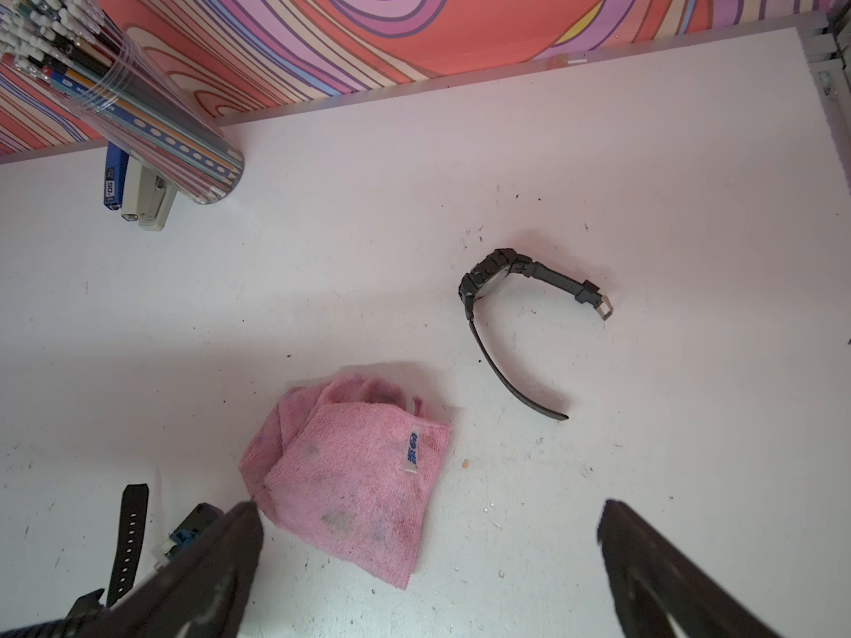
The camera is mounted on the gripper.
Query: To approach the watch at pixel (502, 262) from its side facing toward the gripper, should you come in from the left or right, in the camera's view?
[A] right
[B] left
Result: [B]
Query: Of the gripper's left or right sides in the wrist camera view, which one lacks the watch?
[A] left
[B] right
Result: [A]
